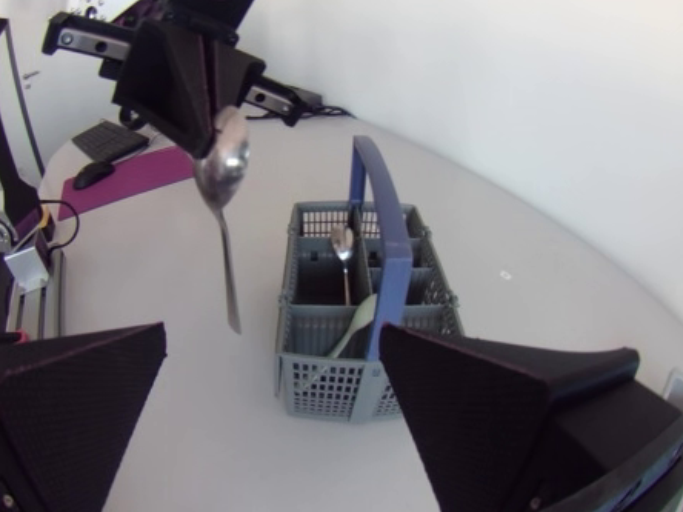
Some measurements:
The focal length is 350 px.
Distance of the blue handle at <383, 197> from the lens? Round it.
9 inches.

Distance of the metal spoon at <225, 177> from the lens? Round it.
5 inches.

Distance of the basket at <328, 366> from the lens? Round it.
10 inches.

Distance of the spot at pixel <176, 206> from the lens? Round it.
24 inches.

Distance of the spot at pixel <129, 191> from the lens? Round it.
26 inches.

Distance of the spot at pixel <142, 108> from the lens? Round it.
5 inches.

